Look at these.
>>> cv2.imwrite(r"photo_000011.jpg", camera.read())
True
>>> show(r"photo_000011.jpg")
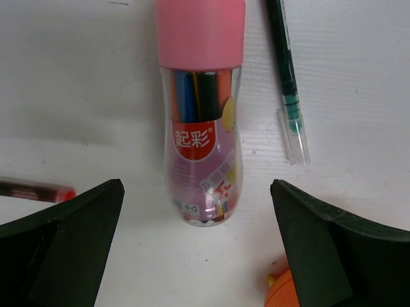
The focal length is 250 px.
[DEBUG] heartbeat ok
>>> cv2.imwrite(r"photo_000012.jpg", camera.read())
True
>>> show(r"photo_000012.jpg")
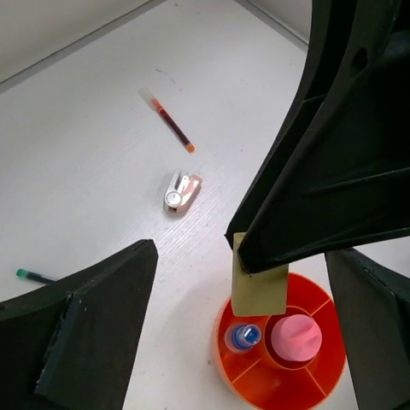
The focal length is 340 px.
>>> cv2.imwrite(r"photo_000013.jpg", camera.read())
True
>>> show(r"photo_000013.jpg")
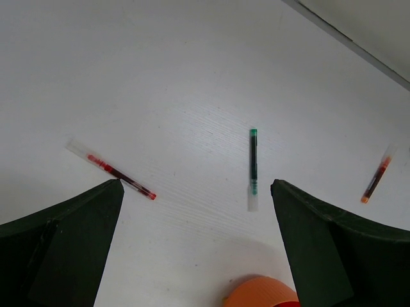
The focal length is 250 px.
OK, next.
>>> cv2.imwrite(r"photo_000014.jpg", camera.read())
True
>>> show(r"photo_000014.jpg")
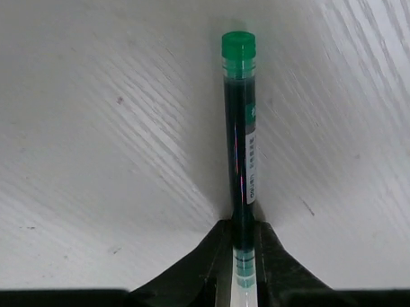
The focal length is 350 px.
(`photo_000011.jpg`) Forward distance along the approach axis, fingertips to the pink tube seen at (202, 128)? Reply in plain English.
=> The gripper's remaining advance to be level with the pink tube seen at (202, 128) is 0.3 inches.
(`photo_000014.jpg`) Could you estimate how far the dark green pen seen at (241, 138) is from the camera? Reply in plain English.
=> The dark green pen seen at (241, 138) has a depth from the camera of 4.5 inches.
